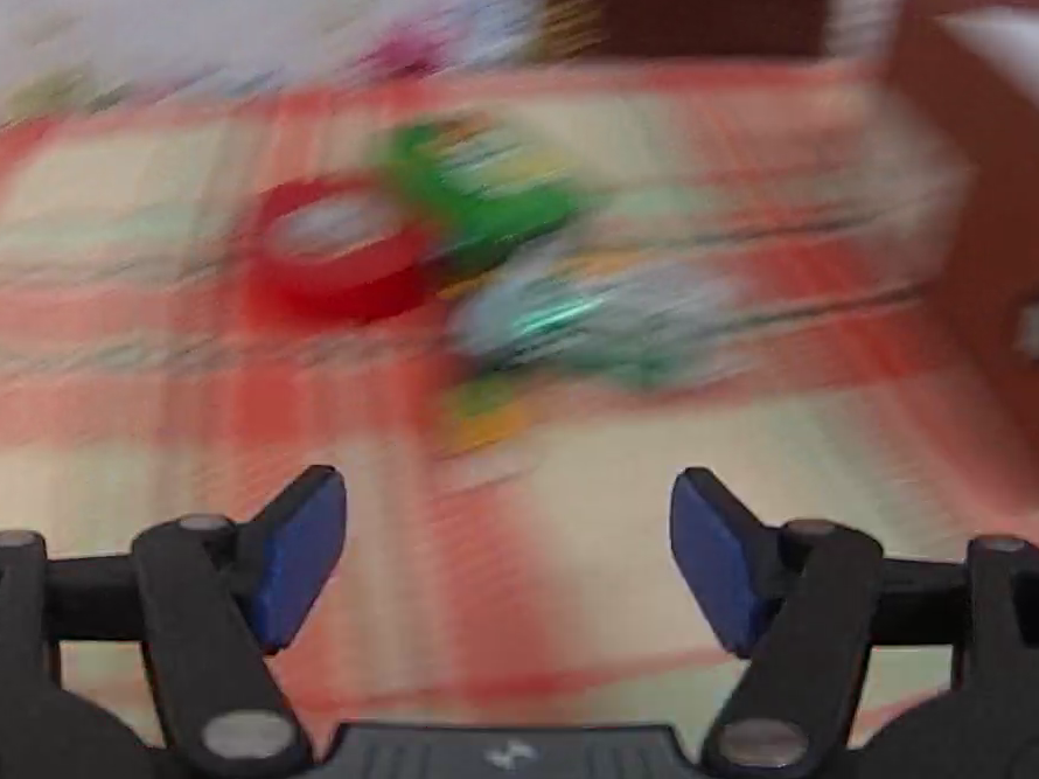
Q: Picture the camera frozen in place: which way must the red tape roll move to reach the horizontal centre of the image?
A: right
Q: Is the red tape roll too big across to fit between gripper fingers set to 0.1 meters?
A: nope
